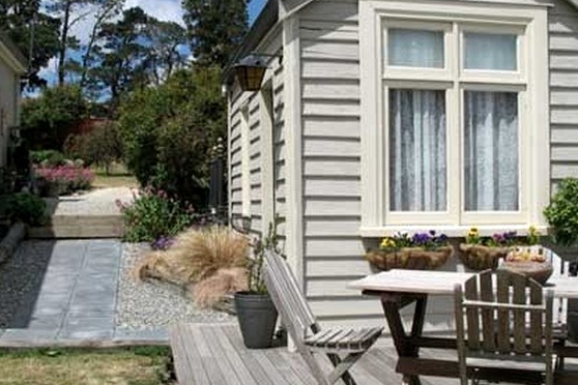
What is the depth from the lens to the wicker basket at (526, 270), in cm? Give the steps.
Opposite edges: (502, 262), (548, 279)
Physical span across the line of sight ~ 24.4 cm
Span in the image = sqrt((548 - 502)**2 + (279 - 262)**2) = 49 px
Focal length ~ 790 px
Depth = focal length * physical span / span in the image = 790 * 24.4 / 49 = 393.4 cm
